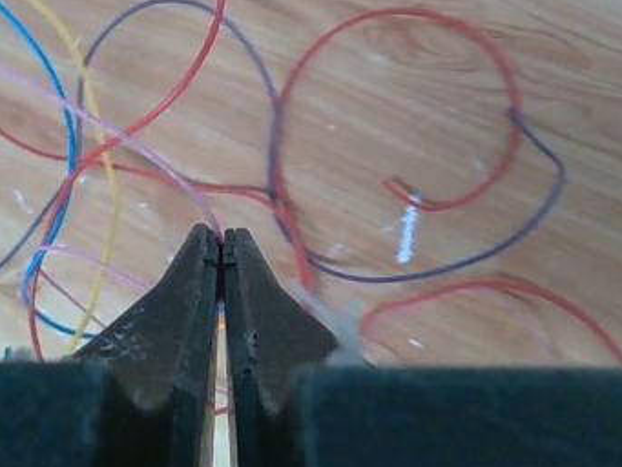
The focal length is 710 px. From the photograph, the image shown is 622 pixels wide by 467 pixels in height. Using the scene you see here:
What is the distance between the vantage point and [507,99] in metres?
0.268

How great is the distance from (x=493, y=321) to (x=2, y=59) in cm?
23.1

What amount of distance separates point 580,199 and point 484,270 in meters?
0.042

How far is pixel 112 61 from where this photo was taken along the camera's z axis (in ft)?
0.957

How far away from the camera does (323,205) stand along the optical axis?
272 millimetres

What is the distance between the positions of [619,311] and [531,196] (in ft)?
0.154

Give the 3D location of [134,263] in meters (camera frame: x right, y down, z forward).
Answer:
(-0.070, 0.012, 0.279)

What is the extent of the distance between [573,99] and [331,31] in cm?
9.3

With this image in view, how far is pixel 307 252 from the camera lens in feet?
0.888

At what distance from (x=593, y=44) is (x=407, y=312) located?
0.120m

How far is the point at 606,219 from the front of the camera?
0.259 metres

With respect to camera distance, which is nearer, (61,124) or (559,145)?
(559,145)

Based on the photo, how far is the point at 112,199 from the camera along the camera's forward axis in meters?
0.284

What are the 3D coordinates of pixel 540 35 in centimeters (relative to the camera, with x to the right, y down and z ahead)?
(8.6, -7.4, 27.0)

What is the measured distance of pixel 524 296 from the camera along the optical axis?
0.851ft

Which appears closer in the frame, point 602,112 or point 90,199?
point 602,112

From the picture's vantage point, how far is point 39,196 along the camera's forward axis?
288 millimetres

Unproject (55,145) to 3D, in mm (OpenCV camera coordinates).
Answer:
(-109, -37, 290)

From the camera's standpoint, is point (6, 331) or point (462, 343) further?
point (6, 331)

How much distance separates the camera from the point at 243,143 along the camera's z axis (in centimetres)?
28.0

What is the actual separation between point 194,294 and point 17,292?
206 mm
